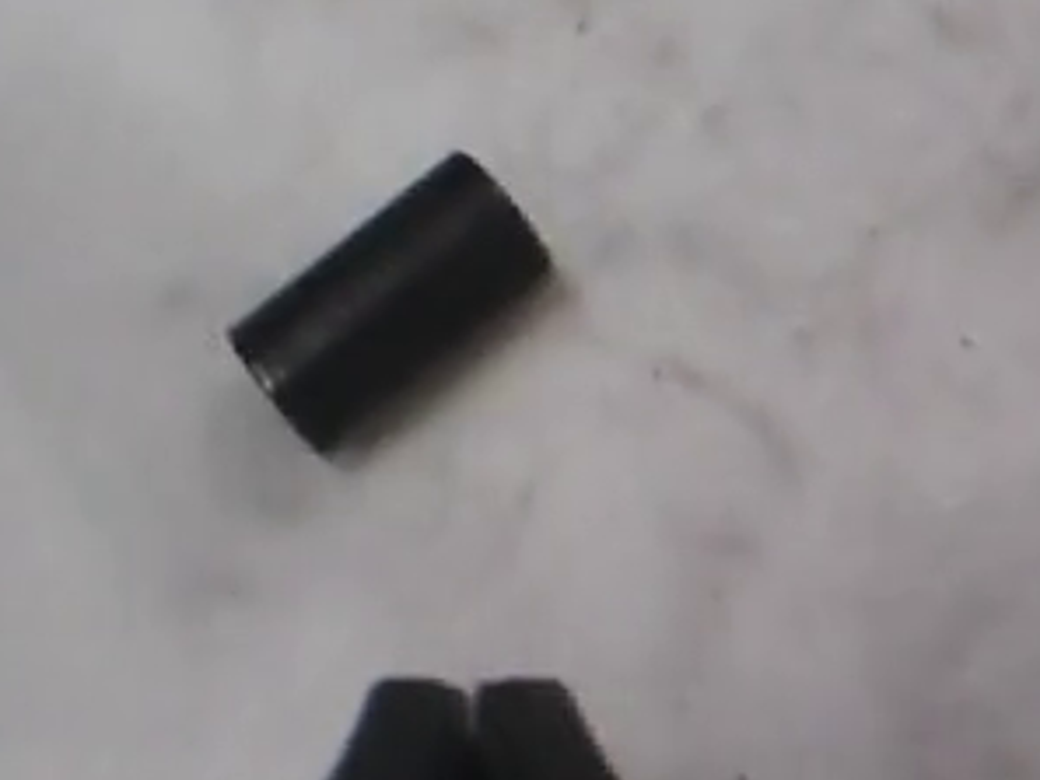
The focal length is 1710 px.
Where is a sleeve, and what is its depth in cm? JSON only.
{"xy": [390, 299], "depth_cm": 18.6}
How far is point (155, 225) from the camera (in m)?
0.206
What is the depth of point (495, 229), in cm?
18.8
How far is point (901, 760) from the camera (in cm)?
18.7
